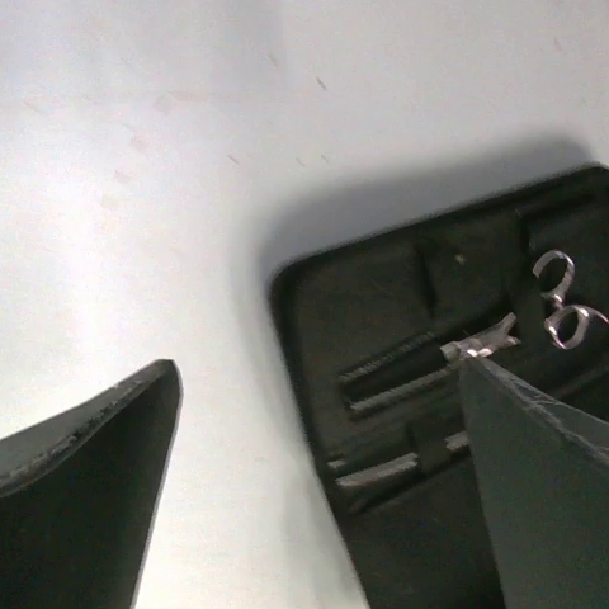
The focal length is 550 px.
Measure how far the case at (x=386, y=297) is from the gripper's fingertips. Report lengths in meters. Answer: About 0.112 meters.
